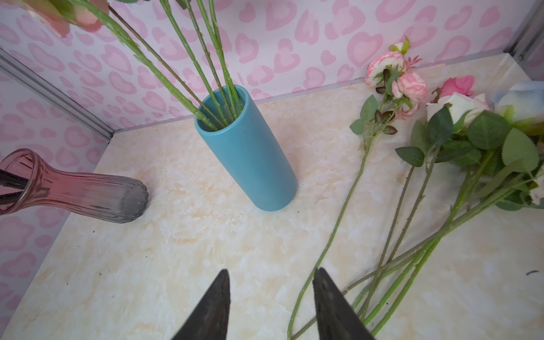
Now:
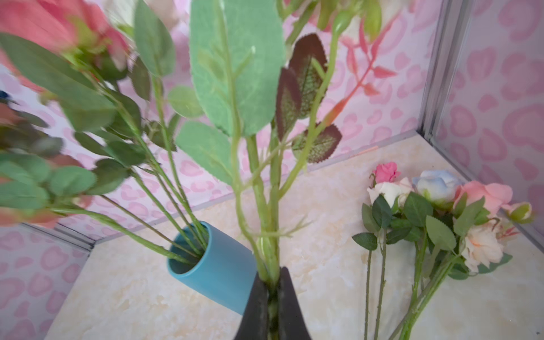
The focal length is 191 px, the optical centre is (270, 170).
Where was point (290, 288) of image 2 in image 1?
on the gripper
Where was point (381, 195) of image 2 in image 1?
[446, 106]
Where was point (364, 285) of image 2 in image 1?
[394, 201]
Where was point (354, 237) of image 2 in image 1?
[398, 150]
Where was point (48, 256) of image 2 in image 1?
[71, 134]
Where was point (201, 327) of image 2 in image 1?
[218, 213]
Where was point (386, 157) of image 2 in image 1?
[455, 76]
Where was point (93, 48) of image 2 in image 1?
out of view
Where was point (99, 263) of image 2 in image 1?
[119, 149]
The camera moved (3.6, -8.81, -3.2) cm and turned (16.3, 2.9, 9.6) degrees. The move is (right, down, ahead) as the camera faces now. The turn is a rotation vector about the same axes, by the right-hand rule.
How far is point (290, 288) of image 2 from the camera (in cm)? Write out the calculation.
In image 1: it moves with the camera, so can't triangulate
Depth ≈ 7.8 cm
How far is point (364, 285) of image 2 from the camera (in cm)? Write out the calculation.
In image 1: (394, 201)
Lens distortion: small, but non-square pixels can throw off triangulation
Depth ≈ 33.9 cm
